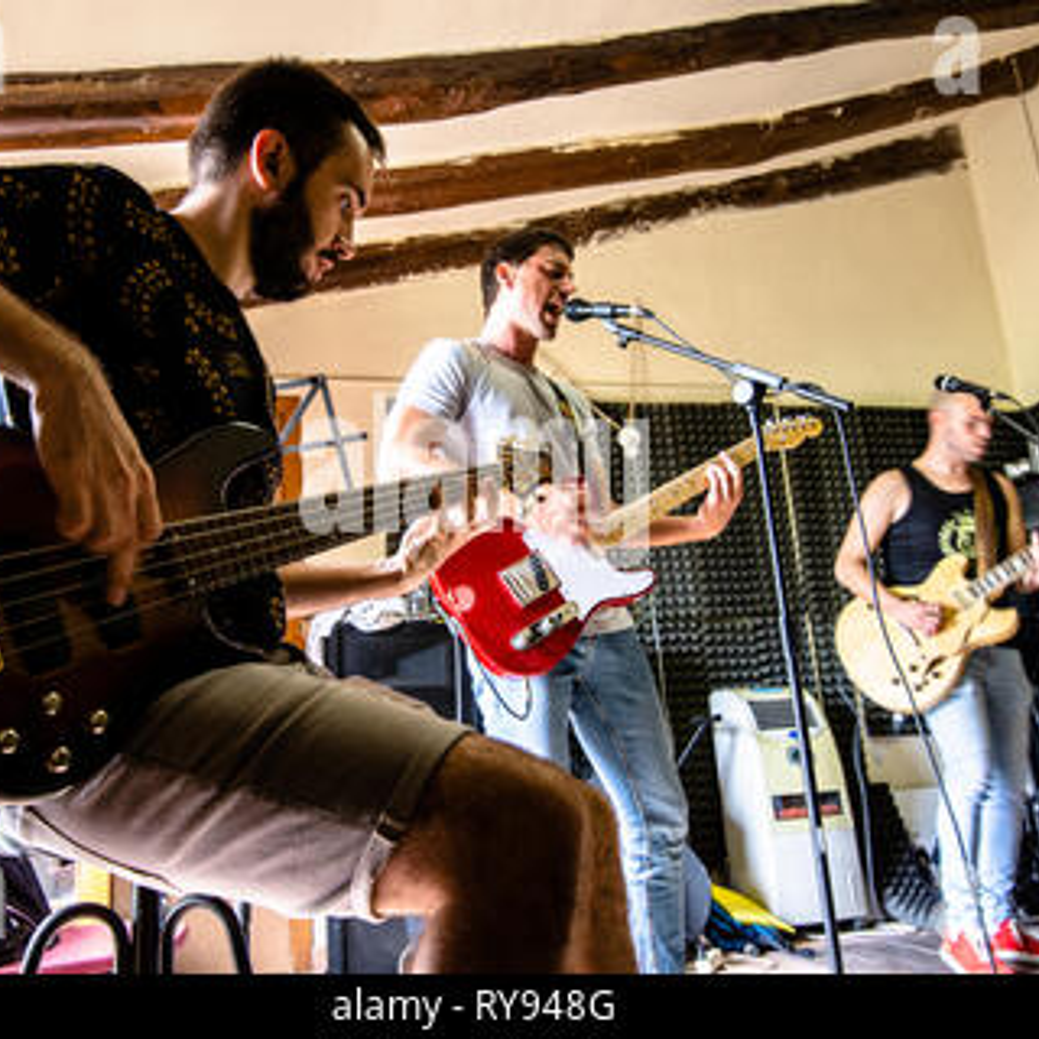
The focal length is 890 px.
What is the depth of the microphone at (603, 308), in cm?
238.3
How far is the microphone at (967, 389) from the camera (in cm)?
286.1
